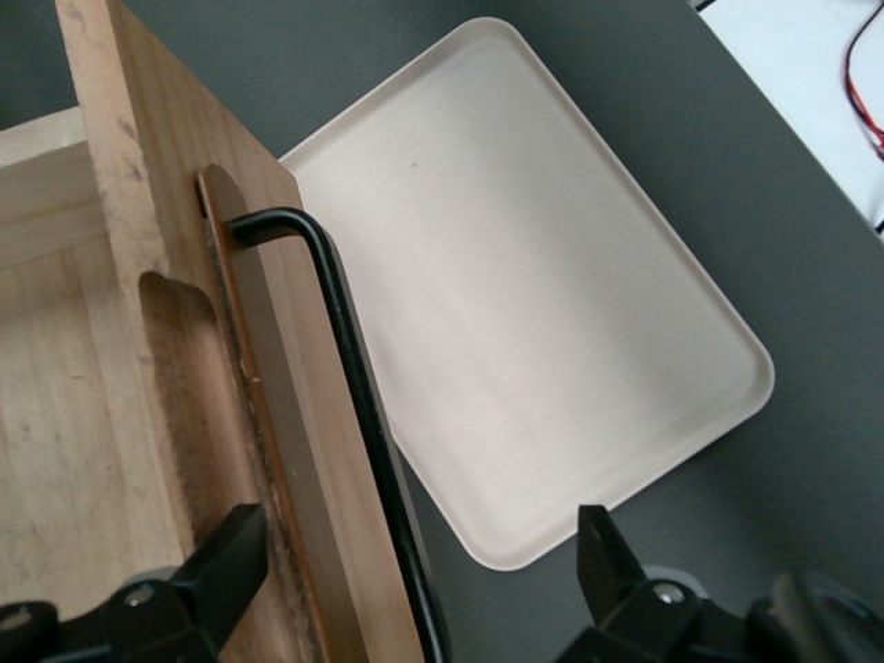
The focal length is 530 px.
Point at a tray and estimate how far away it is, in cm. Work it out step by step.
Position in the image: (560, 355)
Endpoints: (362, 99), (642, 486)
Size in pixels = sqrt((642 - 362)**2 + (486 - 99)**2) = 478 px
Physical size ~ 38.6 cm
Depth = focal length * physical size / size in pixels = 530 * 38.6 / 478 = 42.8 cm
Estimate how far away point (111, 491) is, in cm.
23.3
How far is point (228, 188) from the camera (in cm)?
18.0
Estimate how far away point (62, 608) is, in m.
0.228
